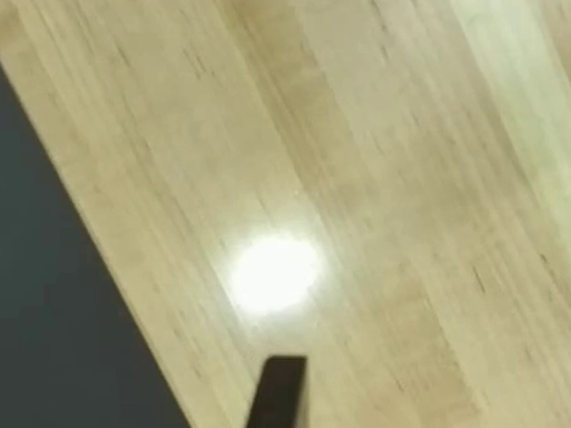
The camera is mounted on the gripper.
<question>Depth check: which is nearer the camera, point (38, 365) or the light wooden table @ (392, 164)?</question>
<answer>The closer one is the light wooden table @ (392, 164).</answer>
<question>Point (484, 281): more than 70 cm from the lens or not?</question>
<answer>No</answer>
